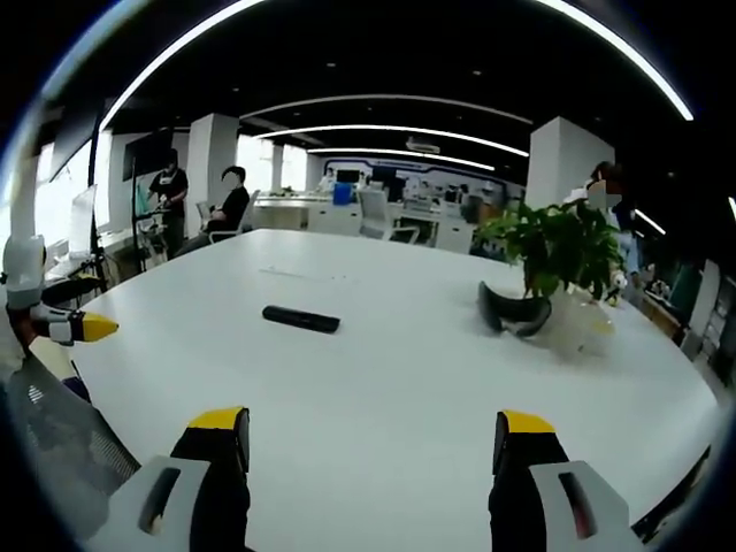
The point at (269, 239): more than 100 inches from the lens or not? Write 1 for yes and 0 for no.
0
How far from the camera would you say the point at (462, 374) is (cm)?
33.3 centimetres.
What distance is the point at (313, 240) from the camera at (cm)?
102.6 centimetres.
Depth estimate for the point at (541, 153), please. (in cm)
222.9 centimetres.
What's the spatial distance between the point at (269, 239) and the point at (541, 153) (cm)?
343.5 centimetres.
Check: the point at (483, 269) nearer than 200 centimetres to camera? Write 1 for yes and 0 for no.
1
